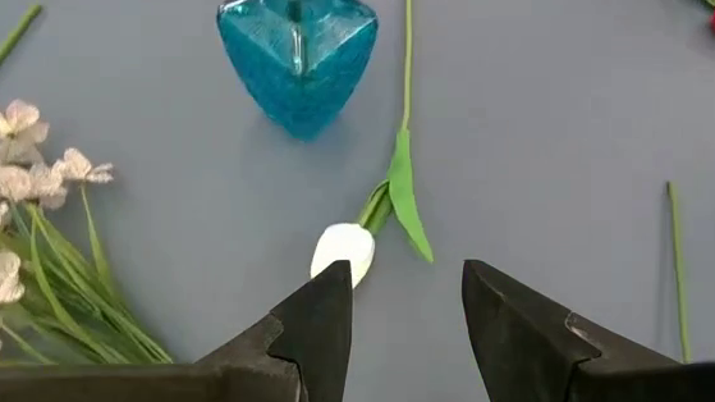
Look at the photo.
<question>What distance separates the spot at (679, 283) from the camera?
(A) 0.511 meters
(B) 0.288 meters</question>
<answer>(B)</answer>
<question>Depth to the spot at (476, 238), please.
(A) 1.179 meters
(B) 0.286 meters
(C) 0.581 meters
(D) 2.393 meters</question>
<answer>(B)</answer>
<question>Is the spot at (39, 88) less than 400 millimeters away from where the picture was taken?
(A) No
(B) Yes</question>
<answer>(B)</answer>
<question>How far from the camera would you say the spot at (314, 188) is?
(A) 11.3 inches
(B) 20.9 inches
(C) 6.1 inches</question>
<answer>(A)</answer>
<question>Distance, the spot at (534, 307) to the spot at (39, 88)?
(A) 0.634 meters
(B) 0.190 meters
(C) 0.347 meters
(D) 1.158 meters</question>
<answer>(C)</answer>
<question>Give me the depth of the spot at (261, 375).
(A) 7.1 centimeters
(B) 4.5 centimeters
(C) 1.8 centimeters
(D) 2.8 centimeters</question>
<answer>(B)</answer>
